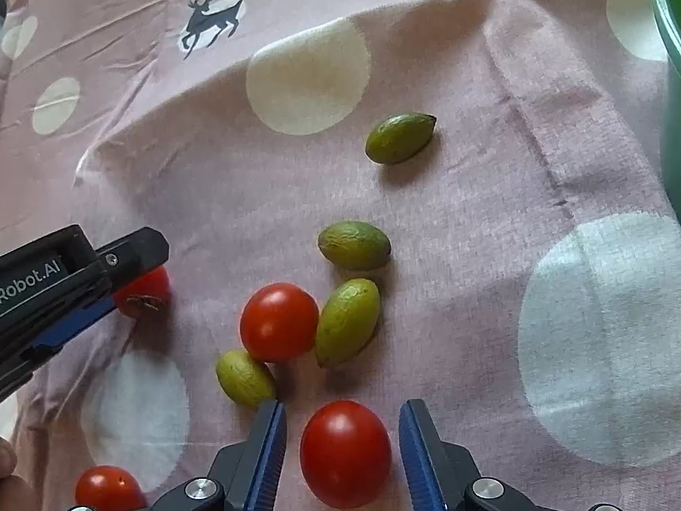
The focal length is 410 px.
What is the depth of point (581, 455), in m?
0.094
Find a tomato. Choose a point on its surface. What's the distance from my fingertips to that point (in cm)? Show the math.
Where the fingertips would meet: at (345, 418), depth: about 12.9 cm
Tomato: at (346, 455), depth: about 10.6 cm
Ahead = object depth - fingertip depth = 10.6 - 12.9 = -2.3 cm
Right of the fingertips: about 0.0 cm
Down from the fingertips: about 0.4 cm
Total distance = sqrt(ahead^2 + right^2 + down^2) = sqrt((-2.3)^2 + 0.0^2 + 0.4^2) = 2.3 cm
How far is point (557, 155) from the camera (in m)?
0.117
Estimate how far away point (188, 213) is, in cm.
20.1
